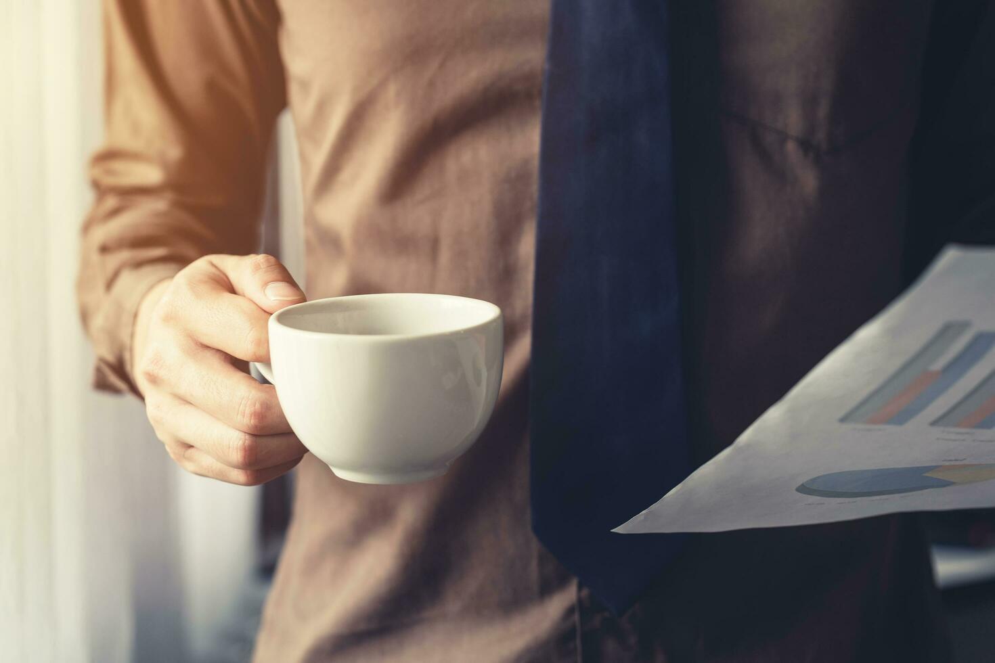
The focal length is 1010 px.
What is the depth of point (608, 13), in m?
0.482
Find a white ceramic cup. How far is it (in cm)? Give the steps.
Position in the image: (387, 379)
Opposite edges: (266, 378), (501, 376)
Size in pixels = sqrt((501 - 266)^2 + (378 - 376)^2) = 235 px
True size: about 9.8 cm
Distance from the camera = focal length * true size / size in pixels = 1010 * 9.8 / 235 = 42.1 cm
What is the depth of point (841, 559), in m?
0.555
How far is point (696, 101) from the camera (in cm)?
53.9
